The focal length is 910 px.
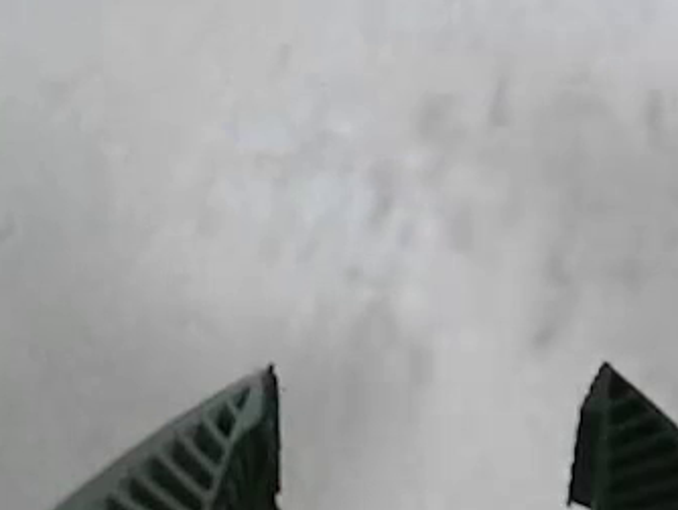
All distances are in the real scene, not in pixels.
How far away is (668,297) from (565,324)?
2.2 cm

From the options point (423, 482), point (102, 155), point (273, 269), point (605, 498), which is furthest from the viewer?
point (102, 155)

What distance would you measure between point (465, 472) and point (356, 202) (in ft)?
0.21

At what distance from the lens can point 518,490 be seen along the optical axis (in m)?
0.18

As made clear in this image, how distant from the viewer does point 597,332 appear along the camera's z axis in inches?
7.47

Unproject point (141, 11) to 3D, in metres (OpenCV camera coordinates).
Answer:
(-0.054, -0.066, 0.246)

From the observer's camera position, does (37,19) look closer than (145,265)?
No

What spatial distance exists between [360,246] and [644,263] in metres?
0.06

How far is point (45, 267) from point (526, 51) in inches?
4.99

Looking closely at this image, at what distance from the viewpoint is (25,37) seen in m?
0.25

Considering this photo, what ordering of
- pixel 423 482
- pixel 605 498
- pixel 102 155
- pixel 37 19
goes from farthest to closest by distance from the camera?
pixel 37 19 → pixel 102 155 → pixel 423 482 → pixel 605 498

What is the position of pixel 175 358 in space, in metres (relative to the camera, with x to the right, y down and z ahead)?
(-0.036, 0.023, 0.205)

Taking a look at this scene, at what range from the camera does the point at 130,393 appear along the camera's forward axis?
20.3 centimetres

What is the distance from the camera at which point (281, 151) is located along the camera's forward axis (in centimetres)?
22.1

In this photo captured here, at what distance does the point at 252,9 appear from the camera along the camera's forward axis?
240mm

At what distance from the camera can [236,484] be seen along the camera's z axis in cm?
10.9

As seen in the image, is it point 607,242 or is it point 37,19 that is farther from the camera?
point 37,19

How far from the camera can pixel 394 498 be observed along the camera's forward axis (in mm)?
184

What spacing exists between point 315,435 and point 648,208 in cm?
8.6

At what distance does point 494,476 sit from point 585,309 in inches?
1.55

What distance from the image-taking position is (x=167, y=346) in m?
0.21

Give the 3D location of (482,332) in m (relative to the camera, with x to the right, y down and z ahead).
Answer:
(0.030, 0.016, 0.194)

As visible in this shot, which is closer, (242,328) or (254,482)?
(254,482)
